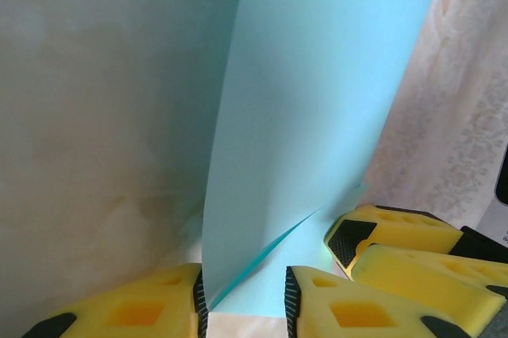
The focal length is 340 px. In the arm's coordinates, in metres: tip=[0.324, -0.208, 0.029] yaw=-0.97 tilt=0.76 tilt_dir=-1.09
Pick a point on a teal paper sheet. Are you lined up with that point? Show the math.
Teal paper sheet: pixel (329, 20)
Spot straight below the gripper: (228, 263)
Error right in the picture ≈ 0.039 m
Error up in the picture ≈ 0.063 m
Picture right, in the arm's axes = (cos(yaw), sin(yaw)) = (cos(-0.97), sin(-0.97)) = (0.565, -0.825)
Picture up, in the arm's axes = (-sin(yaw), cos(yaw)) = (0.825, 0.565)
Move = error right × picture right + error up × picture up = 0.039 × (0.565, -0.825) + 0.063 × (0.825, 0.565) = (0.074, 0.003) m
New position = tip + move = (0.324, -0.208) + (0.074, 0.003) = (0.398, -0.205) m
Distance to move = √(0.074² + 0.003²) = 0.074 m
Lined up (within 0.02 m)? 0.074 ≥ 0.02, so no
